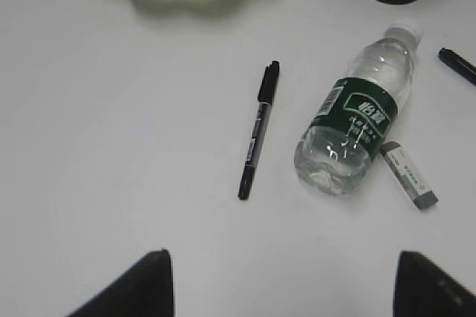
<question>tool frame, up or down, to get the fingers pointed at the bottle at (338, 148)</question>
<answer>You'd move down.</answer>
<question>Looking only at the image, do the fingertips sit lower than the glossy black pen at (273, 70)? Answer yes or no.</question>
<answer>Yes.</answer>
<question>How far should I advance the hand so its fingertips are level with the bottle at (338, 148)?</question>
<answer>Around 21.5 cm forward.</answer>
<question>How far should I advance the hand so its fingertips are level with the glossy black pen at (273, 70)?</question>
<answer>Around 31.8 cm forward.</answer>
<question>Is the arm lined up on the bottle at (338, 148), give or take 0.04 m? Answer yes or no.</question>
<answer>No.</answer>
